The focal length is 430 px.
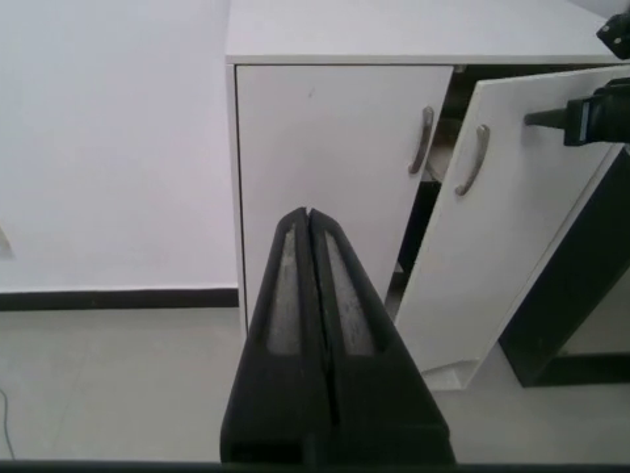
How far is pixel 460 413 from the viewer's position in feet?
3.346

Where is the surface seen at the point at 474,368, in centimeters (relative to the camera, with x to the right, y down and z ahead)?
(34.2, 28.6, 96.5)

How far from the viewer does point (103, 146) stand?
0.788 metres

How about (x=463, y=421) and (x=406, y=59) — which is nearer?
(x=406, y=59)

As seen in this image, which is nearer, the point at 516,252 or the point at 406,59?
the point at 406,59

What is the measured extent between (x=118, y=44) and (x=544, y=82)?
0.615 meters

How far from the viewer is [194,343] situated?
3.440ft

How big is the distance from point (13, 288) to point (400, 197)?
0.983 metres

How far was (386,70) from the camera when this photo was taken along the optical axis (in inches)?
18.91

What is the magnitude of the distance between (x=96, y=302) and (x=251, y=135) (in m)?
0.805

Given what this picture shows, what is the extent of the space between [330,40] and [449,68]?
0.136m

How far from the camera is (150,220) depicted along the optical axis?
92.2cm

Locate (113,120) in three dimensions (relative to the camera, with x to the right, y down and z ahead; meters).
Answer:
(-0.370, -0.213, 0.757)

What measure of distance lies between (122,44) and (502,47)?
1.835 feet

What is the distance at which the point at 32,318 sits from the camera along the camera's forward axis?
1.042 m

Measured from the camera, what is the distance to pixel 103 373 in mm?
968

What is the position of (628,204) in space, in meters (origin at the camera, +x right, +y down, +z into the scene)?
(0.505, -0.052, 0.750)

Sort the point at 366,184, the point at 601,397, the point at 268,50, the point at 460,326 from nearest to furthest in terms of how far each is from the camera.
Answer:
1. the point at 268,50
2. the point at 366,184
3. the point at 460,326
4. the point at 601,397

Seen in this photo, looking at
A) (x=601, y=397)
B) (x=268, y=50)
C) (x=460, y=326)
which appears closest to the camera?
(x=268, y=50)

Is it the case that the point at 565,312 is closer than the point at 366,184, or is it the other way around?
the point at 366,184

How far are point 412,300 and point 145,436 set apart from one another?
637 millimetres

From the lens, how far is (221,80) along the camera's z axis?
726 millimetres

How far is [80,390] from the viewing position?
0.936 metres
